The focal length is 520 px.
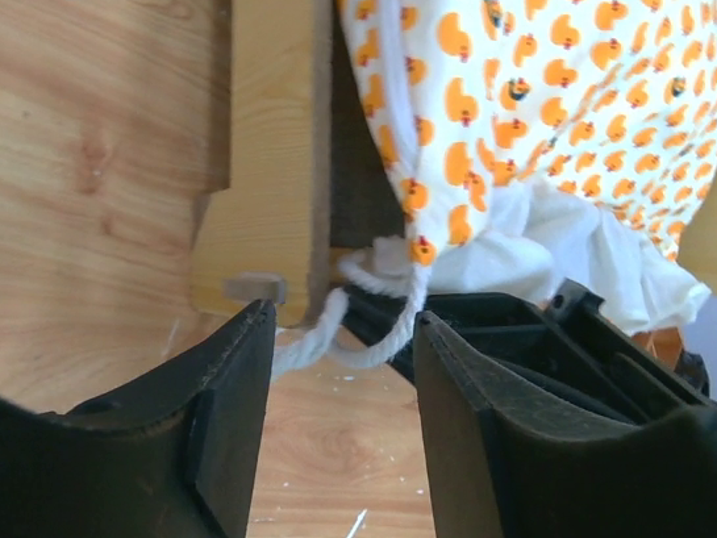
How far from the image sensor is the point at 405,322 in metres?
0.181

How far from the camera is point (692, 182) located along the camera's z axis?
1.331 ft

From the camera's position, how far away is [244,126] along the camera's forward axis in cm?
23.6

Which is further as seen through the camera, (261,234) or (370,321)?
(261,234)

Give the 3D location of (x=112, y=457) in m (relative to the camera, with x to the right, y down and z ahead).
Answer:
(-0.024, 0.018, 0.049)

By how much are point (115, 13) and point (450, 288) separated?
0.213 meters

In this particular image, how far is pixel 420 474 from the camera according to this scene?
16.07 inches

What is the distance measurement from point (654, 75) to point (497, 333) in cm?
21.3

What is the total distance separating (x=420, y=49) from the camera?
19.2 cm

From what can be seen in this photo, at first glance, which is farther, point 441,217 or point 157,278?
point 157,278

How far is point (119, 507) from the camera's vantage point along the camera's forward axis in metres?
0.057

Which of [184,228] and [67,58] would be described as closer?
[67,58]

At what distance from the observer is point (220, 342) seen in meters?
0.110

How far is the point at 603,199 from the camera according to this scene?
1.205 feet

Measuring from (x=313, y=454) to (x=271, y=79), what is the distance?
235 mm

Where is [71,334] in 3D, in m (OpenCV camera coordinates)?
(-0.136, 0.031, 0.238)

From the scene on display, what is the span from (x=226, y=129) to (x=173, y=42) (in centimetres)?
5.3
